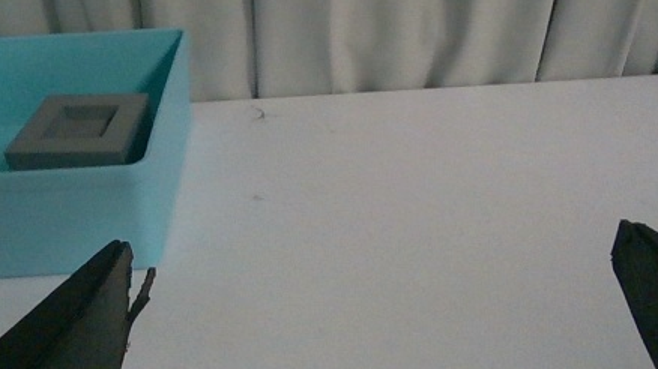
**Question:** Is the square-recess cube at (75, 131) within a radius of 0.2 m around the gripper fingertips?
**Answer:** No

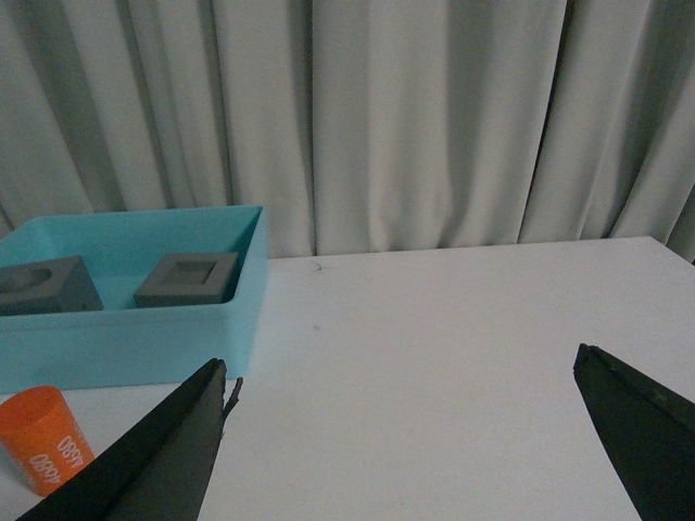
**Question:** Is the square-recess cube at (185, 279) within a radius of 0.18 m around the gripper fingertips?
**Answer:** No

